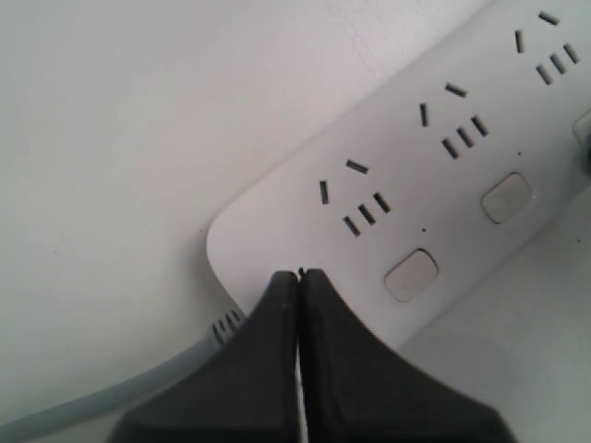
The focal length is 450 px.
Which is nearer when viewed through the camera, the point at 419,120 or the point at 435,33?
the point at 419,120

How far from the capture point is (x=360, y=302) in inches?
5.81

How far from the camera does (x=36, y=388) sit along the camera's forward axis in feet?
0.514

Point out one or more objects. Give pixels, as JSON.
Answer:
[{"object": "grey cord", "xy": [112, 392]}]

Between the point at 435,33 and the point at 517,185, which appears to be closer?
the point at 517,185

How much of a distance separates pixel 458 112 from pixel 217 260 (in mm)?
94

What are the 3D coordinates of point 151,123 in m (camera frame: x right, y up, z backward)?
(-0.051, 0.028, -0.164)

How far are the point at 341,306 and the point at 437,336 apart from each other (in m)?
0.099

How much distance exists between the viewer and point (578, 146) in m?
0.160

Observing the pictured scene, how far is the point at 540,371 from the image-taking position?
0.606ft

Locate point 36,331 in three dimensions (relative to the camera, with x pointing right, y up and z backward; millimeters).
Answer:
(-88, -45, -158)

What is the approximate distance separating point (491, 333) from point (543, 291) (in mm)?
28

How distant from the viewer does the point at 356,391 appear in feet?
0.207

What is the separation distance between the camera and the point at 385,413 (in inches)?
2.20

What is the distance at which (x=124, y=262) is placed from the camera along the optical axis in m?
0.162

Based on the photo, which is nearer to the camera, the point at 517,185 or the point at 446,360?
the point at 517,185

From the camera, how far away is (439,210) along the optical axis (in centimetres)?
15.2
